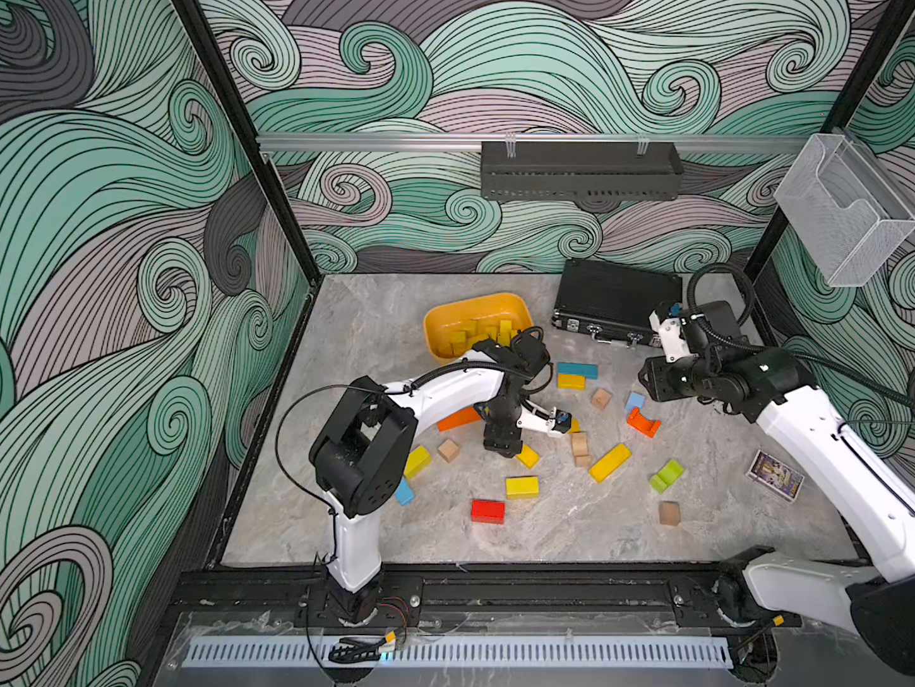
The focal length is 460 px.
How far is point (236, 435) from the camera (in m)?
0.941
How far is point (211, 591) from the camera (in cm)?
77.2
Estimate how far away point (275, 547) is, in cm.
80.8
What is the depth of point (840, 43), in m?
0.836
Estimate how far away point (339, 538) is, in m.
0.564
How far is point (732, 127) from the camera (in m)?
0.968
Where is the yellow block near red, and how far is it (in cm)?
(525, 488), 84.6 cm
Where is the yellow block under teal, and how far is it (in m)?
(565, 382), 1.017 m
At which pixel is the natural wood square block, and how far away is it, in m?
(601, 398), 0.973 m
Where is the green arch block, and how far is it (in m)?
(672, 473), 0.868 m
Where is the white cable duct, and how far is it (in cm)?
(672, 651), 71.4 cm
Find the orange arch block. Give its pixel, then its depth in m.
(636, 419), 0.953 m
